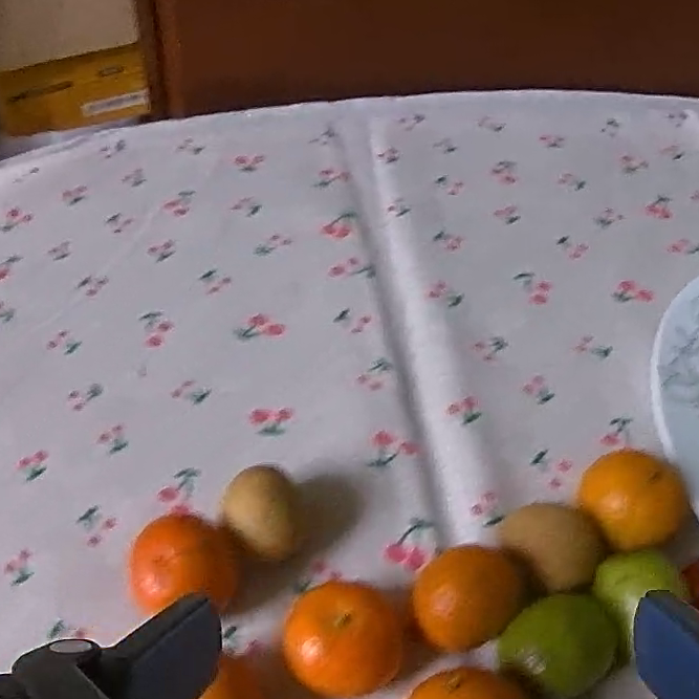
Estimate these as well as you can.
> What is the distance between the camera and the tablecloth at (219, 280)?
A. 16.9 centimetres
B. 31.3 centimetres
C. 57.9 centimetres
B
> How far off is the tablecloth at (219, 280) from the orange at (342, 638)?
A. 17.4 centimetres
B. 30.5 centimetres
A
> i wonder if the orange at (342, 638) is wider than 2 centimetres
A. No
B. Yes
B
